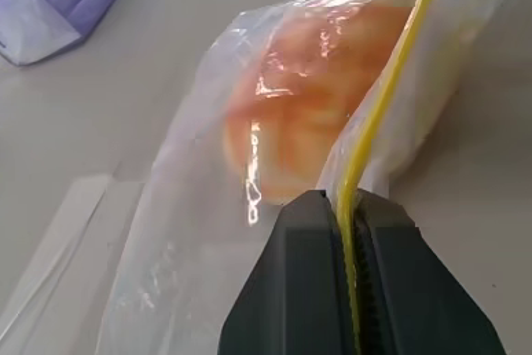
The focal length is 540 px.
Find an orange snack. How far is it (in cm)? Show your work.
Position in the image: (300, 92)
Edges: (249, 180), (351, 5)
Apparent size = √((351 - 249)² + (180 - 5)²) = 203 px
Physical size ≈ 7.6 cm
Distance from the camera = focal length · physical size / apparent size = 540 · 7.6 / 203 = 20.2 cm
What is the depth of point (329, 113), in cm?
18.0
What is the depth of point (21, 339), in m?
0.225
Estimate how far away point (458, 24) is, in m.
0.196
